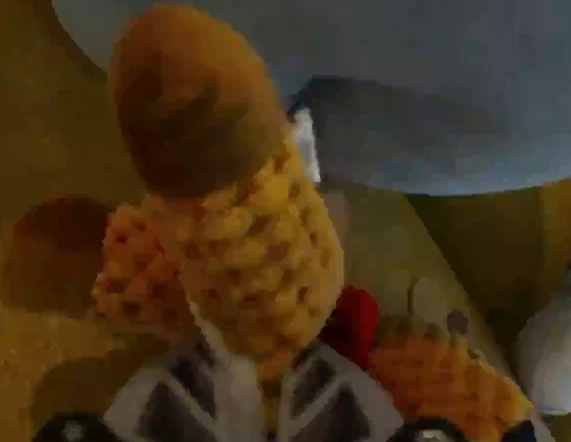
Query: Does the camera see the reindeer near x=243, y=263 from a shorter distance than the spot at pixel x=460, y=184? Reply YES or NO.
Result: YES
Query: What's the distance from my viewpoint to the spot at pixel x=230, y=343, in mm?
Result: 94 millimeters
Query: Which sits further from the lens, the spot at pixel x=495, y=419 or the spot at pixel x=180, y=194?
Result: the spot at pixel x=495, y=419
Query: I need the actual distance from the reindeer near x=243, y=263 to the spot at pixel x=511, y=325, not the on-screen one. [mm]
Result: 273 millimeters
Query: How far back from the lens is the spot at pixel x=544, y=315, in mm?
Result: 268 millimeters
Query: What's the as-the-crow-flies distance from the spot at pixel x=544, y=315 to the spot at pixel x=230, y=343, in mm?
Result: 236 millimeters
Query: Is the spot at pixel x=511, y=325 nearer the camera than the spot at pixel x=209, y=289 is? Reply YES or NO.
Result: NO
